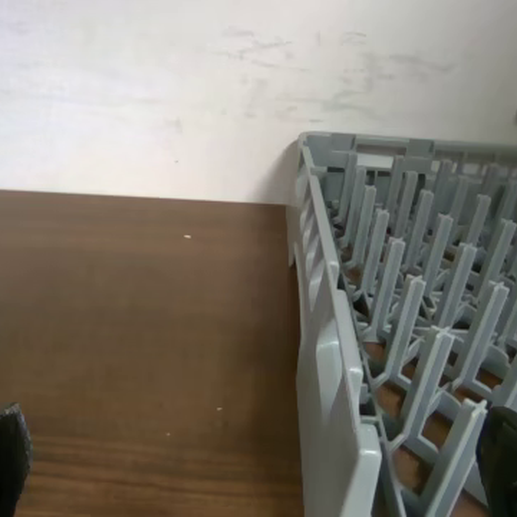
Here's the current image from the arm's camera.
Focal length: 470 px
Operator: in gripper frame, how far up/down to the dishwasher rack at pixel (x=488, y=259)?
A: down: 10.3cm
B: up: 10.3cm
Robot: A
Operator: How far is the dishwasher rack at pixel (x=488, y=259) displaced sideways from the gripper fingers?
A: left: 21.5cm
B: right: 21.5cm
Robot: B
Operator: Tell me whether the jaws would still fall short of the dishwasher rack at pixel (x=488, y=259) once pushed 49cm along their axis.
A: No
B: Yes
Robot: A
